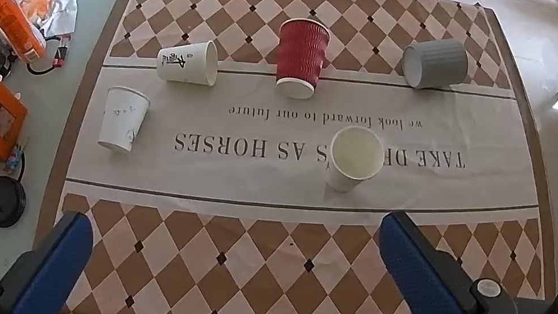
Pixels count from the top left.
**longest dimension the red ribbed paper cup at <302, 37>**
13.0 cm

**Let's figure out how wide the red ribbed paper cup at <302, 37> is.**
7.5 cm

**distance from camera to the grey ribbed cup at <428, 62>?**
51.2 cm

